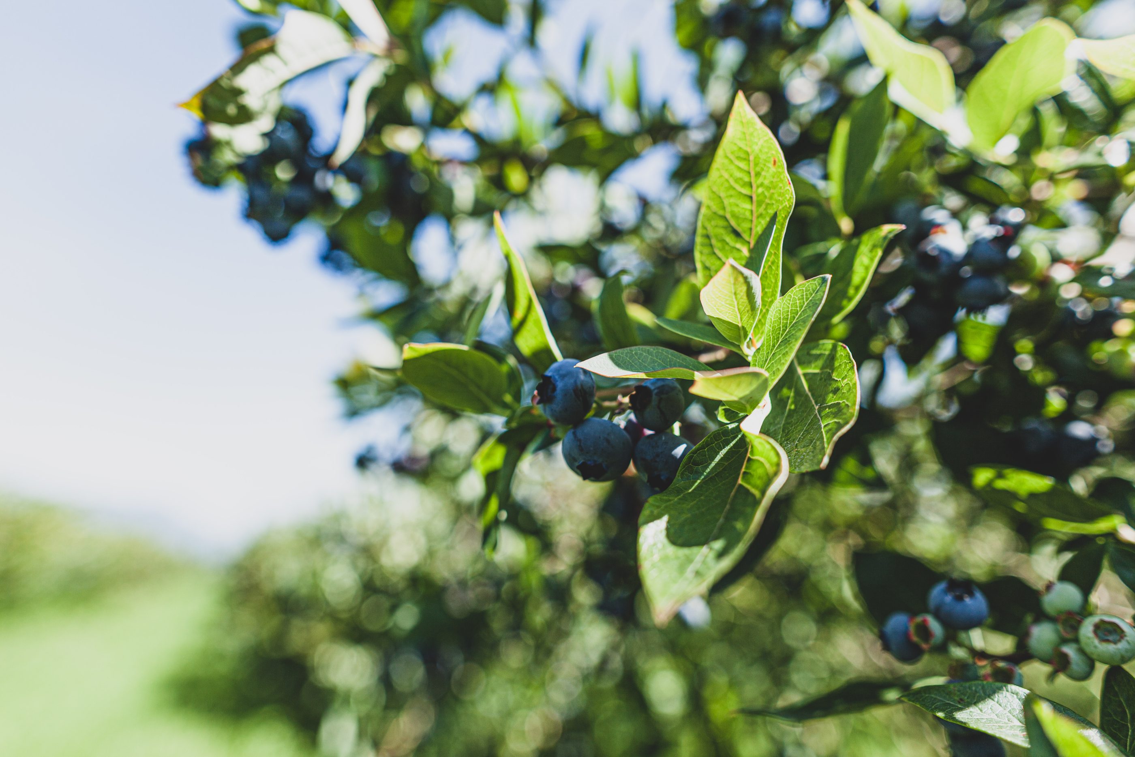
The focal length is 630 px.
* **sensor-to-green leaf at [744, 203] distance:** 13 cm
* **sensor-to-ripe blue blueberry at [597, 449] distance:** 14 cm
* **sensor-to-blueberry cluster at [606, 435] distance:** 14 cm
* **sensor-to-point [670, 399] distance:** 14 cm
* **sensor-to-point [1072, 335] distance:** 20 cm
* **sensor-to-point [847, 182] distance:** 18 cm
* **direct distance the blueberry cluster at [606, 435]–the green leaf at [744, 203]:** 6 cm
